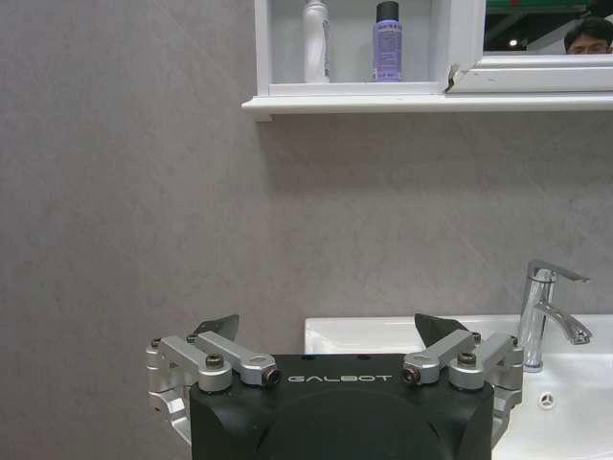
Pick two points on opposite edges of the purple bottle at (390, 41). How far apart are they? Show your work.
Real span ~ 4.2 cm
Edges: (374, 41), (401, 41)
Apparent span = 401 - 374 = 27 px
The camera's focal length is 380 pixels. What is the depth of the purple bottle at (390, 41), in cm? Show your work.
Depth = focal length * real span / apparent span = 380 * 4.2 / 27 = 59.1 cm
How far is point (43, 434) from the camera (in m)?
0.79
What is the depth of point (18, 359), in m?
0.75
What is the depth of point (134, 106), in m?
0.67
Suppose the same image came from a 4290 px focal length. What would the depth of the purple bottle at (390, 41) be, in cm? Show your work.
Depth = focal length * real span / apparent span = 4290 * 4.2 / 27 = 667.3 cm
